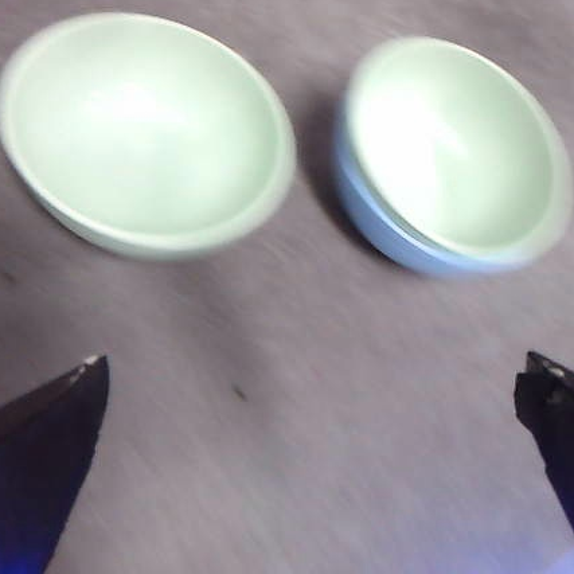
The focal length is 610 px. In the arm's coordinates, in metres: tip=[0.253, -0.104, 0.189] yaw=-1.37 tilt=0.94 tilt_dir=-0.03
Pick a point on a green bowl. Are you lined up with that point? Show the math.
Green bowl: at (149, 137)
Where the gripper would land if lowered straight down: (198, 508)
Offset right in the image ≈ -0.051 m
Offset up in the image ≈ 0.198 m
Image right, in the arm's axes = (cos(yaw), sin(yaw)) = (cos(-1.37), sin(-1.37)) = (0.199, -0.980)
Image up, in the arm's axes = (-sin(yaw), cos(yaw)) = (0.980, 0.199)
Move = offset right × image right + offset up × image up = -0.051 × (0.199, -0.980) + 0.198 × (0.980, 0.199) = (0.184, 0.089) m
New position = tip + move = (0.253, -0.104) + (0.184, 0.089) = (0.437, -0.015) m
Length of the move = √(0.184² + 0.089²) = 0.204 m
Lined up (within 0.02 m)? 0.204 ≥ 0.02, so no
